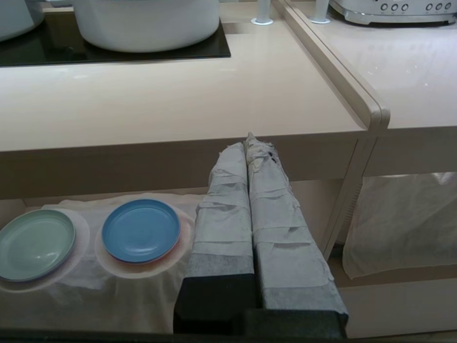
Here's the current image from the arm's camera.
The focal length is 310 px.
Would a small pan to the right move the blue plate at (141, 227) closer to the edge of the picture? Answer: Yes
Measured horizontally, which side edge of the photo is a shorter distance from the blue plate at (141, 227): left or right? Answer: Left
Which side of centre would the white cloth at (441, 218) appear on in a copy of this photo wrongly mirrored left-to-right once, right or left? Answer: Left
